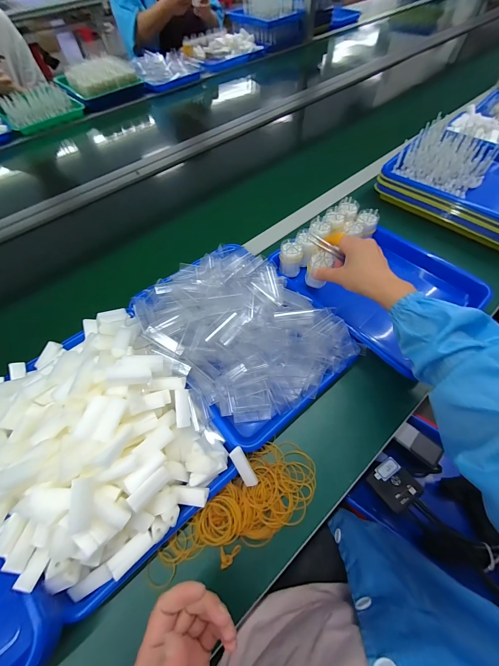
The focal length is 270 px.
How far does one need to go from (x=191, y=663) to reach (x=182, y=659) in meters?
0.066

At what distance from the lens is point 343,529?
45.8cm

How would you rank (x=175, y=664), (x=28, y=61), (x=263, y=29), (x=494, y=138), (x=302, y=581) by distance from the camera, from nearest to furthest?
(x=175, y=664) → (x=302, y=581) → (x=494, y=138) → (x=28, y=61) → (x=263, y=29)

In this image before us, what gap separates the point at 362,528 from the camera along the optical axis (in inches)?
17.71

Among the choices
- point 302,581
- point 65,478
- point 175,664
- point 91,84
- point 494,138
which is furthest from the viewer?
point 91,84

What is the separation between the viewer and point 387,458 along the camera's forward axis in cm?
56.7

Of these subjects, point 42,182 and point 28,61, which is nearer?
point 28,61

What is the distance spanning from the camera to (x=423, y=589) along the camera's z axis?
304mm

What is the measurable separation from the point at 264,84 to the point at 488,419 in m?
2.040

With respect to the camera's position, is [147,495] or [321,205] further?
[321,205]

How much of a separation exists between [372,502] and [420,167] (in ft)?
2.426

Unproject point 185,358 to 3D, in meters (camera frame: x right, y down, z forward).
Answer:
(-0.085, 0.035, 0.364)

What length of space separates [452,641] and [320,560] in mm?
239

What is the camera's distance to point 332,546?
1.465 ft

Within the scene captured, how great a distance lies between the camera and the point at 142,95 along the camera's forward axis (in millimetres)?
1114

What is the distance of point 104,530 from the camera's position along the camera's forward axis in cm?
26.1

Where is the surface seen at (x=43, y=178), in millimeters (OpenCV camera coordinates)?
(-1105, -832, 1460)

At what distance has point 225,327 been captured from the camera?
0.378 metres

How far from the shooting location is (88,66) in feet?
3.239

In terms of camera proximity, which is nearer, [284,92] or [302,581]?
[302,581]

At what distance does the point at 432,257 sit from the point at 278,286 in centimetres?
32.3

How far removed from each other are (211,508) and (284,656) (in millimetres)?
172

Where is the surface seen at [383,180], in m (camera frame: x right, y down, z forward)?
(0.317, -0.362, 0.644)
